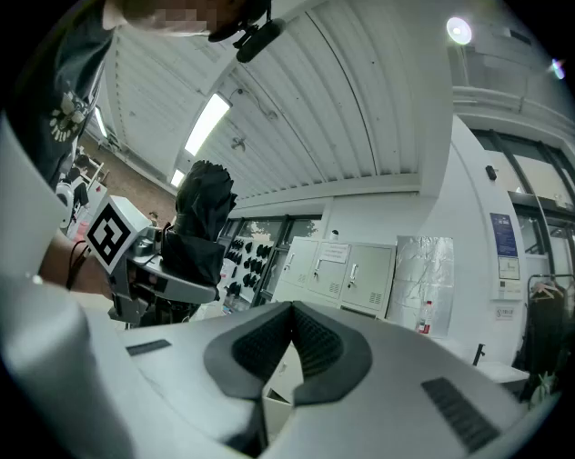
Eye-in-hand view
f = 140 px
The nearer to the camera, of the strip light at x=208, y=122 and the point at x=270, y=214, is the strip light at x=208, y=122.
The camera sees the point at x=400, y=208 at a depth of 1.28 m.
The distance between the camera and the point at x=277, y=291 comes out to 1.21 m.
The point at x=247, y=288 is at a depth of 2.65 m.
